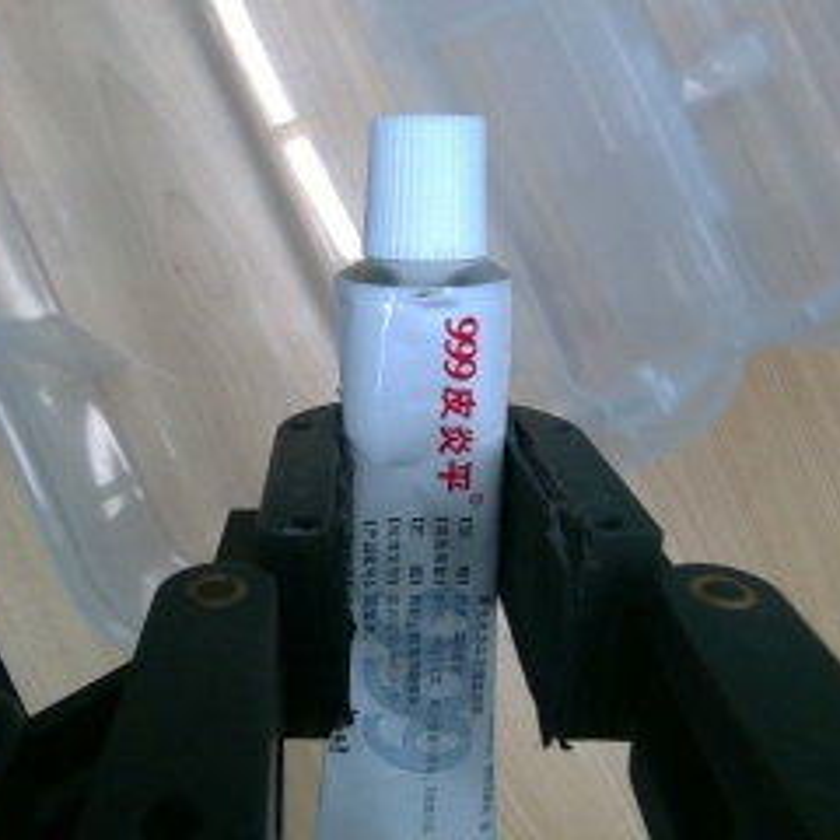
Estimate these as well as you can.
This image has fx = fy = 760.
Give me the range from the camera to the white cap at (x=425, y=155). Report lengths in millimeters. 91mm
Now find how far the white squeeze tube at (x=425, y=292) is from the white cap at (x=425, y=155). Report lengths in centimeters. 1.7cm
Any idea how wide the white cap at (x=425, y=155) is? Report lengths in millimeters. 14mm
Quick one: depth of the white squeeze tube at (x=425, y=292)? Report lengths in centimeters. 9.0cm
